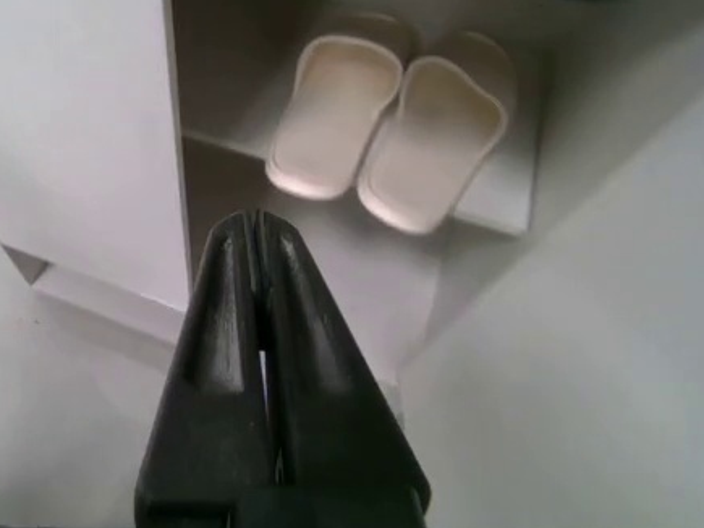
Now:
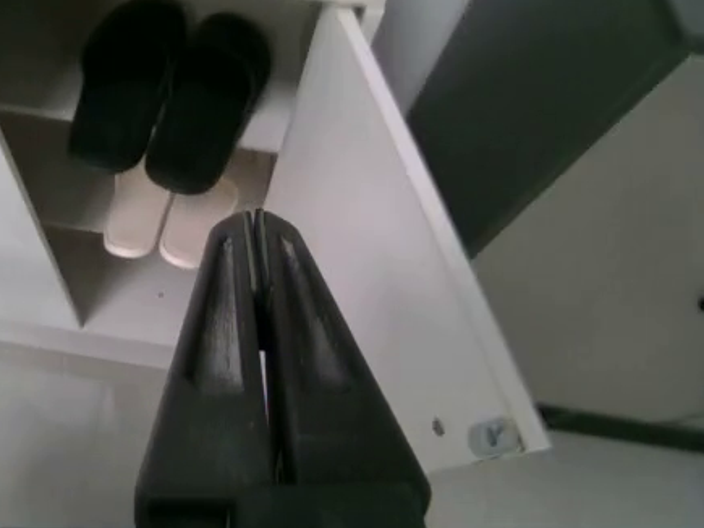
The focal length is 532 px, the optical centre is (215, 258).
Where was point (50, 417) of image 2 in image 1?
[123, 416]
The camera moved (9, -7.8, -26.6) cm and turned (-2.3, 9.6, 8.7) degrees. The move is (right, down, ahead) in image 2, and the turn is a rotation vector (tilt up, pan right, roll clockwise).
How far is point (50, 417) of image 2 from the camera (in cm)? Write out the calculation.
Match in image 1: (123, 416)
Lens distortion: small
Corrected for the turn = (123, 416) rotated by (2.3, -9.6, -8.7) degrees = (54, 418)
Shift in x = 54 - 50 = 4 px, too small to triangulate
Depth by eye ≈ 97.7 cm
